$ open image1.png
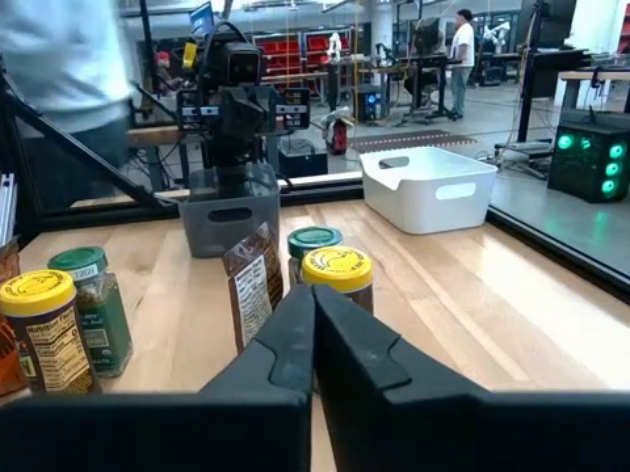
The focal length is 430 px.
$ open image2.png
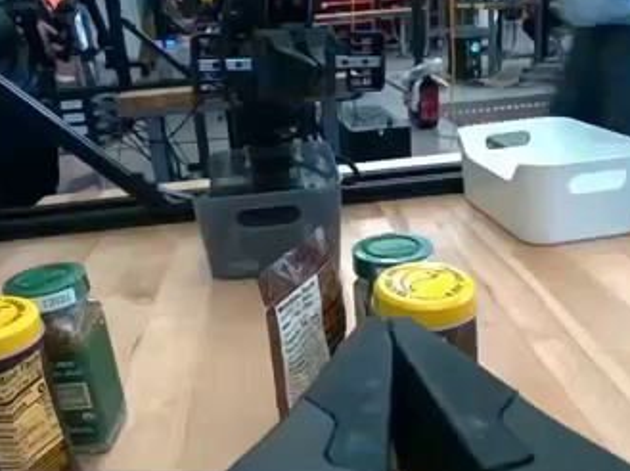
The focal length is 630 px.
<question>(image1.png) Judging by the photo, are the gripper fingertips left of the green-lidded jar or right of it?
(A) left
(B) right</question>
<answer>B</answer>
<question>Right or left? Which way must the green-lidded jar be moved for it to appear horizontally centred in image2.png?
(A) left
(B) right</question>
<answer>B</answer>
